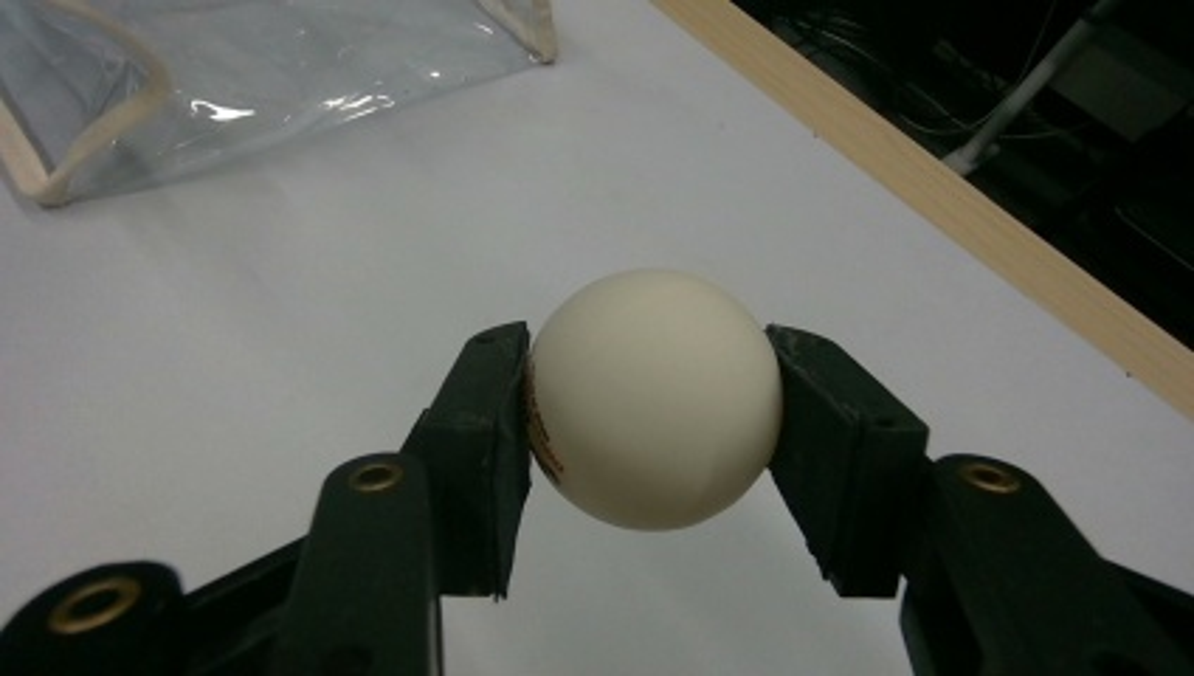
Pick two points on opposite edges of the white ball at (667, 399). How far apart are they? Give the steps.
Real span: about 3.6 cm
Edge pixels: (528, 399), (781, 399)
Apparent span = 781 - 528 = 253 px
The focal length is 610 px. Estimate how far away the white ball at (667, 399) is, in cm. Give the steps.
Distance from the camera = focal length * real span / apparent span = 610 * 3.6 / 253 = 8.7 cm
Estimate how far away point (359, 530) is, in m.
0.060
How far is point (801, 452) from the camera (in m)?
0.084
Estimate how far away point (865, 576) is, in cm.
7.6
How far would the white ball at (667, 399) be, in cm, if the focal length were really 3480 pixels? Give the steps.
Distance from the camera = focal length * real span / apparent span = 3480 * 3.6 / 253 = 49.5 cm
